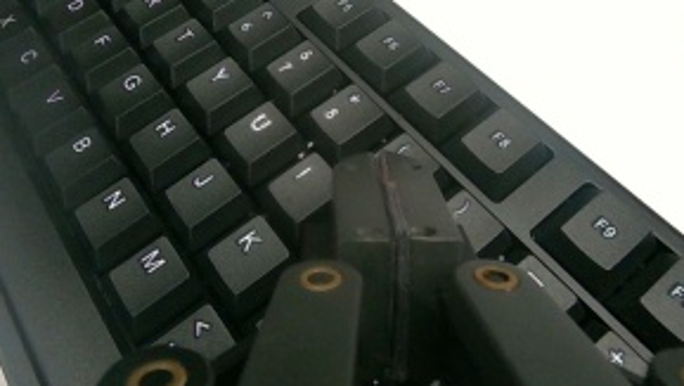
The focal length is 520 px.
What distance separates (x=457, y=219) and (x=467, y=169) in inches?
0.59

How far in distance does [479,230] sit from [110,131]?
0.306 feet

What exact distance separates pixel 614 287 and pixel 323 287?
67mm

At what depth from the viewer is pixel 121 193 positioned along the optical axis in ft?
0.383

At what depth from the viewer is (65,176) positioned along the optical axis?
0.393 ft

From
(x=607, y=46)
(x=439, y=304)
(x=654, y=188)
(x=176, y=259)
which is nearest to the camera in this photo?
(x=439, y=304)

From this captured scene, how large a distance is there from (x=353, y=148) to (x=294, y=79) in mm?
24

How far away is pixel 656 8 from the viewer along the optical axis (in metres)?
0.163

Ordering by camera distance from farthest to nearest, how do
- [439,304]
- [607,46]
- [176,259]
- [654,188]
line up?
[607,46] > [654,188] > [176,259] > [439,304]

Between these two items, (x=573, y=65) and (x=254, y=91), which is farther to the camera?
(x=573, y=65)

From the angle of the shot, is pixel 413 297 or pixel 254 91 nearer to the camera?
pixel 413 297

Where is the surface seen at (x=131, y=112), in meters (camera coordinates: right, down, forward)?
(-0.053, -0.020, 0.127)

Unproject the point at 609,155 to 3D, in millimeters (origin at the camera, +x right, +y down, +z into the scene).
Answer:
(72, -10, 140)

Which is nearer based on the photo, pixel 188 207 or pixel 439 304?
pixel 439 304

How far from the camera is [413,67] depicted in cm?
12.9

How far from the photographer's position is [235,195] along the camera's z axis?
11.4 cm

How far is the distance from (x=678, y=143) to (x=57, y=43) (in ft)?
0.573

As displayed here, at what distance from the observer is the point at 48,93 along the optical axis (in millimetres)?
132

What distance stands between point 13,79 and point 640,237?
157mm

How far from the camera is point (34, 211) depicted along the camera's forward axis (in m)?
0.118

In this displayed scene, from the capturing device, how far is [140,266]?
0.109m

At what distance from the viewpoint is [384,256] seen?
0.074m

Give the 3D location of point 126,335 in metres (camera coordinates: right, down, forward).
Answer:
(-0.045, 0.029, 0.106)
